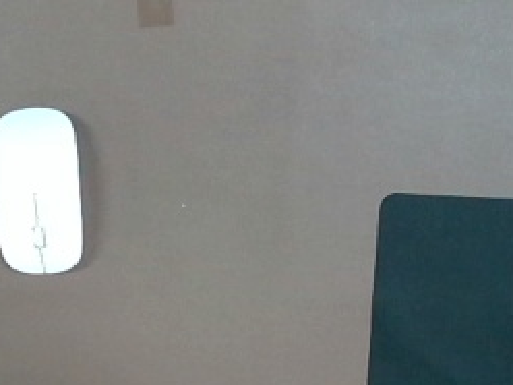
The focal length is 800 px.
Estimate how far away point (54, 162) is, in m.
0.54
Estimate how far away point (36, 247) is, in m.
0.55
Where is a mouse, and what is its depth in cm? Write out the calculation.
Position in the image: (34, 139)
Endpoints: (31, 109), (41, 274)
Apparent span = sqrt((41 - 31)^2 + (274 - 109)^2) = 165 px
True span ≈ 11.2 cm
Distance from the camera = focal length * true span / apparent span = 800 * 11.2 / 165 = 54.3 cm
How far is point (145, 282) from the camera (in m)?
0.56
